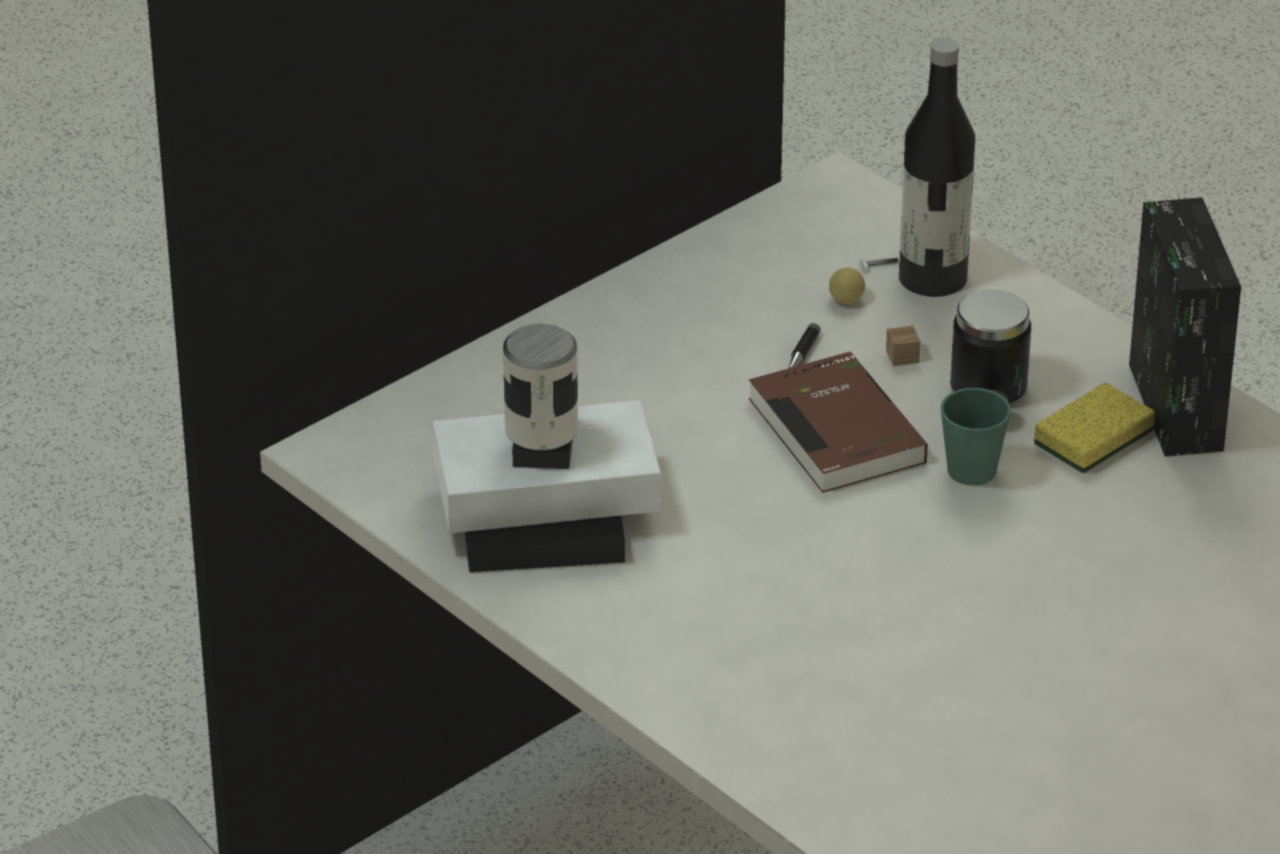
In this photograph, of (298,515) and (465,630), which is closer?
(298,515)

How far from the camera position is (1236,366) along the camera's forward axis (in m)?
5.756

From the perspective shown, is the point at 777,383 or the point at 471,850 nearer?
the point at 777,383

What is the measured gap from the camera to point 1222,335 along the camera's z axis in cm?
430.2

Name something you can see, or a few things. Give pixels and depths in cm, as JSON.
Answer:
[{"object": "cube", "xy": [903, 345], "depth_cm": 450.1}, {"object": "box", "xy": [1184, 326], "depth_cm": 428.8}]

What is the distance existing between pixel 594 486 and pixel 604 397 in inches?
9.92

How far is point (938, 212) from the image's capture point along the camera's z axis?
4547 mm

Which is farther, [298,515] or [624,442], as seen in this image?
[298,515]

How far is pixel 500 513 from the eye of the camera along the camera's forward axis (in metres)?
4.238

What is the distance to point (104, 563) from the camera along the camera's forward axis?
5.421m

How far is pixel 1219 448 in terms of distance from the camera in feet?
14.412

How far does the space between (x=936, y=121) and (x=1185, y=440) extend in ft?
1.435

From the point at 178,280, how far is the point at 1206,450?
108.2cm

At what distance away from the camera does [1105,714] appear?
4070 mm

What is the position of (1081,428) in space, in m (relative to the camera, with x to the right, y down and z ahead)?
(0.459, 0.002, 4.386)

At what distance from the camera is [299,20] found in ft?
14.092

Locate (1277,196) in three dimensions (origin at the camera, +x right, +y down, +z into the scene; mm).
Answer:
(919, -332, 6081)

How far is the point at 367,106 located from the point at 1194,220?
0.870 metres
